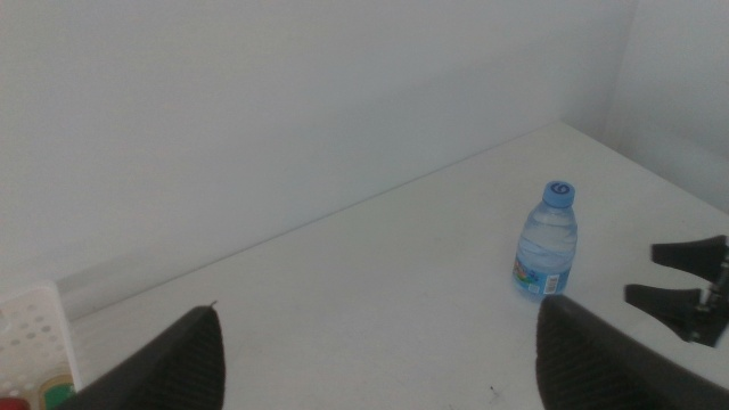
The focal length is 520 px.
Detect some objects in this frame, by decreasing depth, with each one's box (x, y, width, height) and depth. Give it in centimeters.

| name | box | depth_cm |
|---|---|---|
| clear plastic water bottle | [513, 181, 65, 121] | 56.7 |
| white plastic basket | [0, 281, 82, 128] | 54.4 |

